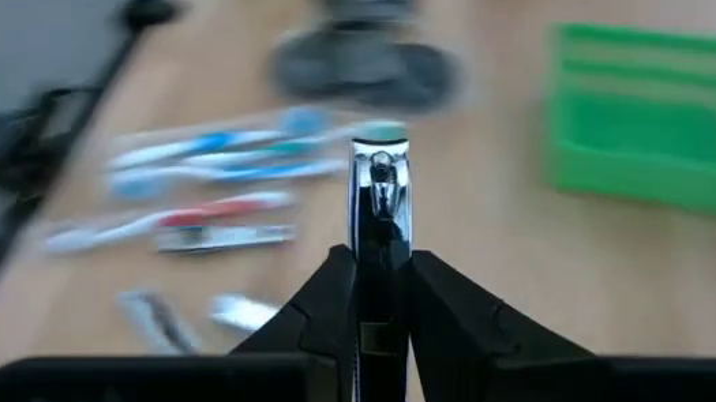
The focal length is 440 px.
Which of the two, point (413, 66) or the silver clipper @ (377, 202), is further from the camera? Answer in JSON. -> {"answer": "point (413, 66)"}
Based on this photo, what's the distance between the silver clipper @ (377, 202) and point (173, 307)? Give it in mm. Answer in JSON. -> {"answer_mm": 210}
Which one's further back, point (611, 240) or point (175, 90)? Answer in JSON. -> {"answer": "point (175, 90)"}
